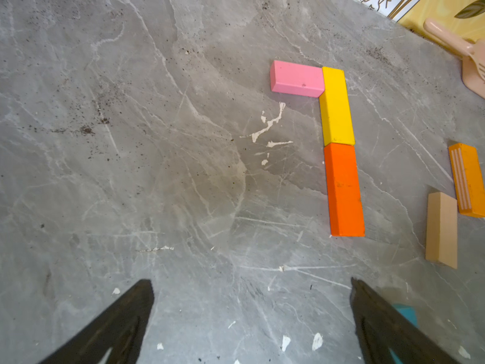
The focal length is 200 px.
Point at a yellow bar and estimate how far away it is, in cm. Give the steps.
Location: (333, 100)
Edges: (331, 68), (339, 143)
Size in the image = √((339 - 331)² + (143 - 68)²) = 75 px
True size ≈ 9.0 cm
Depth = focal length × true size / size in the image = 200 × 9.0 / 75 = 24.0 cm
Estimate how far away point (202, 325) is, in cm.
15.8
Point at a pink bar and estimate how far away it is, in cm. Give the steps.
Location: (295, 79)
Edges: (270, 75), (323, 83)
Size in the image = √((323 - 270)² + (83 - 75)²) = 54 px
True size ≈ 6.2 cm
Depth = focal length × true size / size in the image = 200 × 6.2 / 54 = 23.0 cm
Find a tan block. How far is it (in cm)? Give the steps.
Location: (443, 205)
Edges: (441, 262), (442, 192)
Size in the image = √((442 - 441)² + (262 - 192)²) = 70 px
True size ≈ 7.5 cm
Depth = focal length × true size / size in the image = 200 × 7.5 / 70 = 21.4 cm
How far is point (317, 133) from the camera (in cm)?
23.2
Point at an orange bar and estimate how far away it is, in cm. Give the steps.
Location: (346, 209)
Edges: (339, 144), (348, 236)
Size in the image = √((348 - 339)² + (236 - 144)²) = 92 px
True size ≈ 8.8 cm
Depth = focal length × true size / size in the image = 200 × 8.8 / 92 = 19.1 cm
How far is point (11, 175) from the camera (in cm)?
15.3
